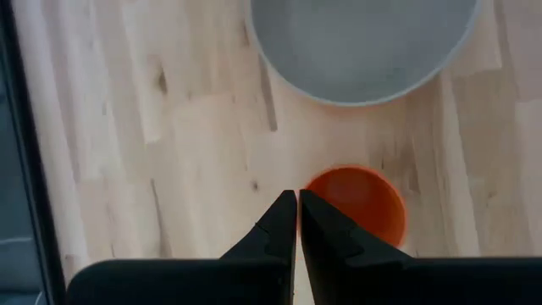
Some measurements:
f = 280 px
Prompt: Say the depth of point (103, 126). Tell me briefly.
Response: 36.9 cm from the camera.

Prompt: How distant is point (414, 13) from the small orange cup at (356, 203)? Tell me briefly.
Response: They're about 19.8 cm apart.

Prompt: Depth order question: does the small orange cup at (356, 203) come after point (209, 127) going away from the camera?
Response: no

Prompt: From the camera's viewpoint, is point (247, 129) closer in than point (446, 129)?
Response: no

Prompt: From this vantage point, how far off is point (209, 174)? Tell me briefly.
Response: It's roughly 33.4 cm from the lens.

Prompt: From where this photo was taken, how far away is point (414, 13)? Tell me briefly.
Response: Point (414, 13) sits about 26.9 cm away.

